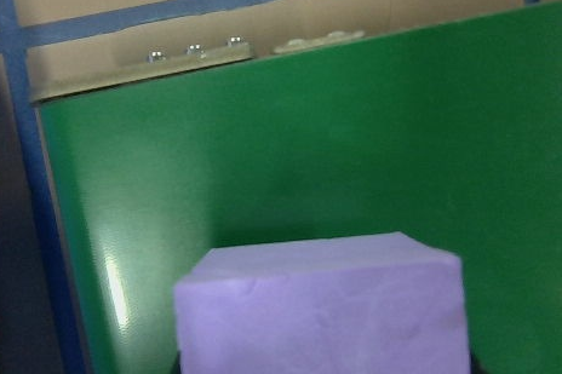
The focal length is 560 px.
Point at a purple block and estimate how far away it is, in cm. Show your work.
Position in the image: (322, 343)
Edges: (180, 362), (468, 339)
Apparent span = √((468 − 180)² + (362 − 339)²) = 289 px
Physical span ≈ 6.5 cm
Depth = focal length × physical span / apparent span = 560 × 6.5 / 289 = 12.6 cm
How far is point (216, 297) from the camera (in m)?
0.13
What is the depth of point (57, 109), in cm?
18.9
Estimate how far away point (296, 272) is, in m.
0.13
